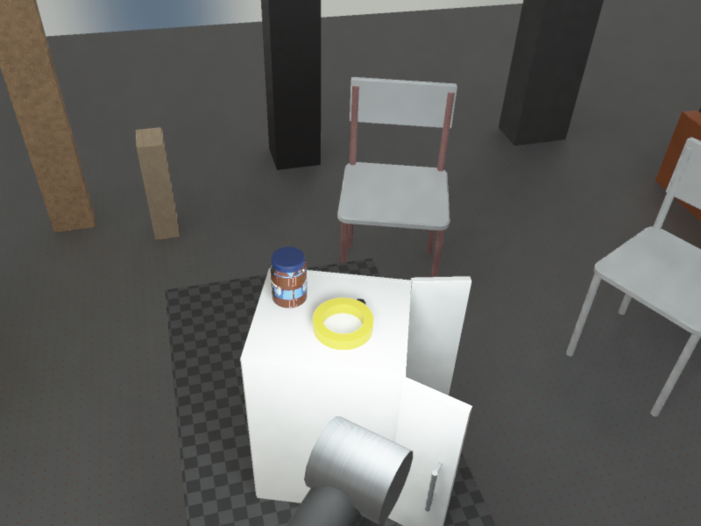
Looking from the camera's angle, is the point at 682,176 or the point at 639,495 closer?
the point at 639,495

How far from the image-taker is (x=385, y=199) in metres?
2.677

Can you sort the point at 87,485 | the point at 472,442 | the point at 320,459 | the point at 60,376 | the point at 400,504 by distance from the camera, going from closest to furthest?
the point at 320,459 < the point at 400,504 < the point at 87,485 < the point at 472,442 < the point at 60,376

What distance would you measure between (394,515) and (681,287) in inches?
58.06

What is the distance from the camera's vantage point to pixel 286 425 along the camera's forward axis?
1.276m

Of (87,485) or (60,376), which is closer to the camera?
(87,485)

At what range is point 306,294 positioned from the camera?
50.19 inches

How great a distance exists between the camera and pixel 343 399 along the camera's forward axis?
120.5cm

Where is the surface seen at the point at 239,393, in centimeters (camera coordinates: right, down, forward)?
(-28.1, 32.9, 167.8)

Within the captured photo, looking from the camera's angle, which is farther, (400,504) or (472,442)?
(472,442)

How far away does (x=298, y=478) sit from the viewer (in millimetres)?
1392

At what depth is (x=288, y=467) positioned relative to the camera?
137.0cm

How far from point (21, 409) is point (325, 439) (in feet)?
6.395

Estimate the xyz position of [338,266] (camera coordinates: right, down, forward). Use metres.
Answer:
(-0.037, 0.010, 2.066)

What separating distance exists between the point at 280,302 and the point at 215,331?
63.7 cm

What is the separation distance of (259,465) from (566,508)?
1.254 m

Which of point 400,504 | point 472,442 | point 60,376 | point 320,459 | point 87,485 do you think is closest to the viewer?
point 320,459

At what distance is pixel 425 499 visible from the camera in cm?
131.7

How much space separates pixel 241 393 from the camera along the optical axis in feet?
5.507

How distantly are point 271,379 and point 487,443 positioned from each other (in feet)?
4.556

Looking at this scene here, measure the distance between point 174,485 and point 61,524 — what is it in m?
0.353

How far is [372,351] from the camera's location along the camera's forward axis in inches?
47.07

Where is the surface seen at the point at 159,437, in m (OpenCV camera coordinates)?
(-0.669, 0.613, 2.326)
